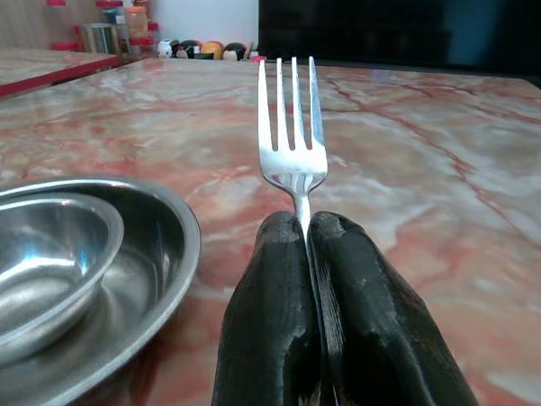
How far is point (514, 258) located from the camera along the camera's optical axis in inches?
9.99

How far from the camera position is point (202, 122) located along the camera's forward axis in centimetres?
49.5

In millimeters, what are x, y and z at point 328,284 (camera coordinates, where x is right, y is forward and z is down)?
(11, 71, 16)

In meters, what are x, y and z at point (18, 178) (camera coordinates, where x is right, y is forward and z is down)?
(-0.245, 0.351, -0.024)

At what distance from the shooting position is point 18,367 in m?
0.165

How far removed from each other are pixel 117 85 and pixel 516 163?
659 mm

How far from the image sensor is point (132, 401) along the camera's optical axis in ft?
0.536

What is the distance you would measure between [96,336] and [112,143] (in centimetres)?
29.6

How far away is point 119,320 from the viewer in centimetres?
19.5

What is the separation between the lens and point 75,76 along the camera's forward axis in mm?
852

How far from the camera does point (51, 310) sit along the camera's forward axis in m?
0.154

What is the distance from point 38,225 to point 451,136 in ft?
1.477

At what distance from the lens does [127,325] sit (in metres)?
0.192

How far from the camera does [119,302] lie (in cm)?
20.5

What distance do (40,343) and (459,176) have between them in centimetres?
36.1

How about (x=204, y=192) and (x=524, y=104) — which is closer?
(x=204, y=192)

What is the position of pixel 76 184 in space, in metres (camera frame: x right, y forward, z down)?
(-0.129, 0.241, -0.013)

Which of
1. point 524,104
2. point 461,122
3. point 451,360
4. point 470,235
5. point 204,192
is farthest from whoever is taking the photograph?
point 524,104

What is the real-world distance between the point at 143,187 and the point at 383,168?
243 millimetres

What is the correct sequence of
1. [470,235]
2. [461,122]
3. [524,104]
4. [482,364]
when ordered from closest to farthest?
1. [482,364]
2. [470,235]
3. [461,122]
4. [524,104]

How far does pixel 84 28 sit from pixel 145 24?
24.2 cm

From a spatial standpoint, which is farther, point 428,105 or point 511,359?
point 428,105

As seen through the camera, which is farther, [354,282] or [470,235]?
[470,235]
